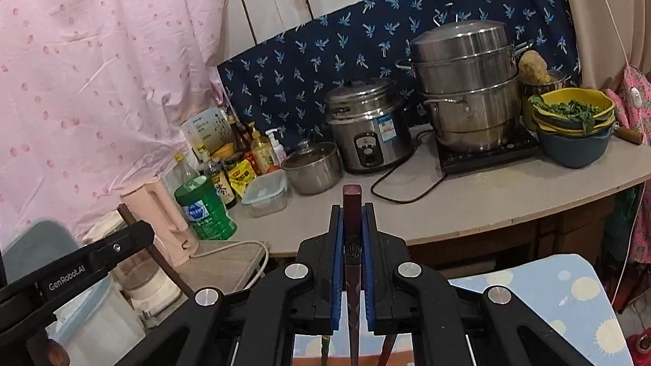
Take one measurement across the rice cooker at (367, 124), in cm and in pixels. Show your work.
Actual size ≈ 22.3 cm
Edges: (332, 133), (403, 117)
Size in the image = √((403 − 332)² + (133 − 117)²) = 73 px
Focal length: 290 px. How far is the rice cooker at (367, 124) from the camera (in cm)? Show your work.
Depth = focal length × actual size ÷ size in the image = 290 × 22.3 ÷ 73 = 88.6 cm
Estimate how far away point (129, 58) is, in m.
0.727
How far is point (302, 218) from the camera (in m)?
0.779
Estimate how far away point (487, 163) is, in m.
0.701
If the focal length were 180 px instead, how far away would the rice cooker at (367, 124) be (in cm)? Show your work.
Depth = focal length × actual size ÷ size in the image = 180 × 22.3 ÷ 73 = 55.0 cm
